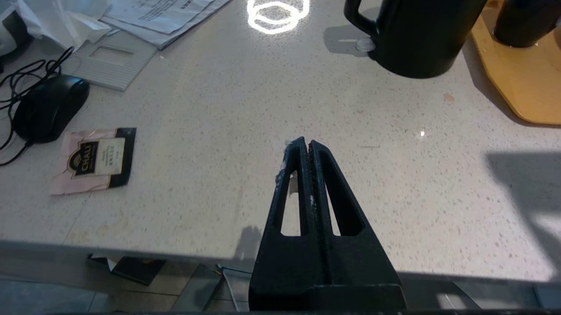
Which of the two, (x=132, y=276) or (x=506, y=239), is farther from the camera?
(x=132, y=276)

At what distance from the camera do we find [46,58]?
461 mm

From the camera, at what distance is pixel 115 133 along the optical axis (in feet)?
1.237

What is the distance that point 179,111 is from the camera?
39.7 cm

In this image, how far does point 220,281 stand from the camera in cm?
102.9

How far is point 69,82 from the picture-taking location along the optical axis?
40.4 centimetres

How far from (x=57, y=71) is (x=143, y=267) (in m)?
0.782

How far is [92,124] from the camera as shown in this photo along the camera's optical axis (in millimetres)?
393

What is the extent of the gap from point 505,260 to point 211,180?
1.085 ft

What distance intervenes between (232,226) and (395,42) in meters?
0.334

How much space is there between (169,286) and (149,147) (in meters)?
0.893

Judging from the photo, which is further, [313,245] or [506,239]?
[506,239]

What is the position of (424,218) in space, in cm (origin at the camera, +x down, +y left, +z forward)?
(6.8, -16.2, 30.7)

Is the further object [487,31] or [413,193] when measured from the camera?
[487,31]

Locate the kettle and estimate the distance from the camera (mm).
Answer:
(417, 35), 370 mm

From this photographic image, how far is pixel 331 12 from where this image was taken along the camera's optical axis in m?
0.516

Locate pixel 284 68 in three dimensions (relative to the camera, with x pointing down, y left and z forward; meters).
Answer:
(-0.140, -0.008, 0.439)

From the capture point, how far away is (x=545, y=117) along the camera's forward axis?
14.57 inches
